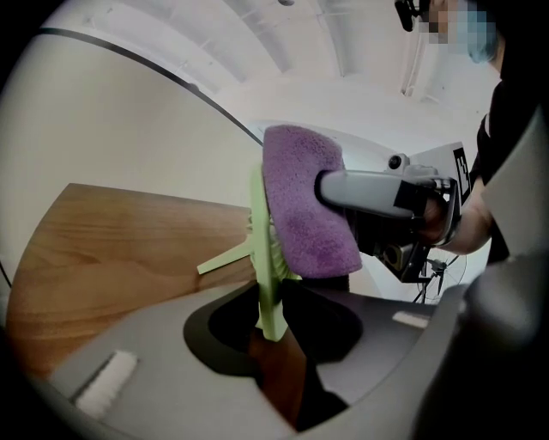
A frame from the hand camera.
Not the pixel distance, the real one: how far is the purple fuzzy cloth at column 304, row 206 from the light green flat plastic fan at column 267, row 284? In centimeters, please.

6.7 centimeters

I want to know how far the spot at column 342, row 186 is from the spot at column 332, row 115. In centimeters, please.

273.4 centimeters

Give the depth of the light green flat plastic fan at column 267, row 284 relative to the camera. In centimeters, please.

9.6 centimeters

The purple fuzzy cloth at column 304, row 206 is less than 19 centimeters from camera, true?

Yes

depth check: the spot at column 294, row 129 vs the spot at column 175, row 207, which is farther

The spot at column 175, row 207

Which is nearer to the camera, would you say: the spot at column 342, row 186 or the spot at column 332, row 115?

The spot at column 342, row 186

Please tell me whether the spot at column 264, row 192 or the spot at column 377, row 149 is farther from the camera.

The spot at column 377, row 149

